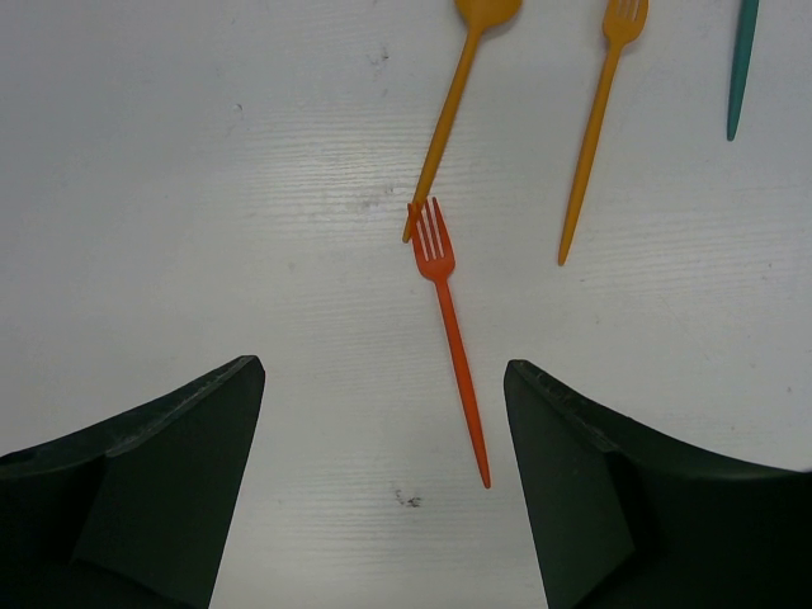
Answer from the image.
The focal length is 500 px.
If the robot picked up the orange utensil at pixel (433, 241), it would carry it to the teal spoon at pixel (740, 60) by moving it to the right in the frame.
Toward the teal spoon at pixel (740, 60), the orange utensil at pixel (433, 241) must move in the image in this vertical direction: up.
